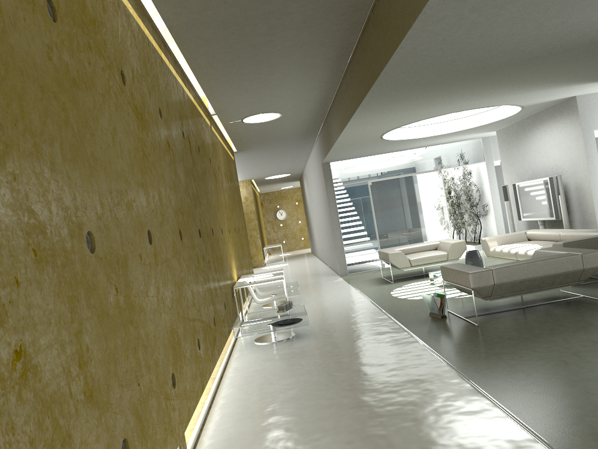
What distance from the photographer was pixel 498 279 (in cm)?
547

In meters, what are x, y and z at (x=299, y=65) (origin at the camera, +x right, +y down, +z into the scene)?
(0.00, -1.96, 6.36)

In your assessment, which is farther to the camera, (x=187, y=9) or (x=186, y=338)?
(x=187, y=9)

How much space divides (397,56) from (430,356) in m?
2.70

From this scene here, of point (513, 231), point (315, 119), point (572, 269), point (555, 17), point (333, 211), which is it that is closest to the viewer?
point (555, 17)

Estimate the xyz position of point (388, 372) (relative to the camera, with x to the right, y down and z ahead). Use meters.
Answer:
(0.77, 1.27, 4.43)

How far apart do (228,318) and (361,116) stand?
10.7 feet

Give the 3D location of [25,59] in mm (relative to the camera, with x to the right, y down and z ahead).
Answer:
(-985, -592, 1865)

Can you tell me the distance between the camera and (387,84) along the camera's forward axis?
5.57 m

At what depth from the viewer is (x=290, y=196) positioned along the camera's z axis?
89.8ft

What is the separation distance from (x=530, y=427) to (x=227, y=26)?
4.05 metres

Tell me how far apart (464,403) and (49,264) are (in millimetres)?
2827

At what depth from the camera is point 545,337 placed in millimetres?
4690

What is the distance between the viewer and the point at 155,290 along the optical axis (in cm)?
312

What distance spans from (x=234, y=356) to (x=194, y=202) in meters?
1.90

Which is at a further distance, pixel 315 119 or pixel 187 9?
pixel 315 119

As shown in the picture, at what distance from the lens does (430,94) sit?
21.2ft

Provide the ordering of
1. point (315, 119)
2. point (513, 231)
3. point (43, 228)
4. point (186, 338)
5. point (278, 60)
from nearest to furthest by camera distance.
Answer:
point (43, 228) → point (186, 338) → point (278, 60) → point (315, 119) → point (513, 231)

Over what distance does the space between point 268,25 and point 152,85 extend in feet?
4.89

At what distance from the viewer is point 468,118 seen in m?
10.3

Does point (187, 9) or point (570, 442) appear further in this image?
point (187, 9)

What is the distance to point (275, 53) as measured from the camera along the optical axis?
5.79 m

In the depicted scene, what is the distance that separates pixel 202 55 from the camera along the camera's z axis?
5483 mm
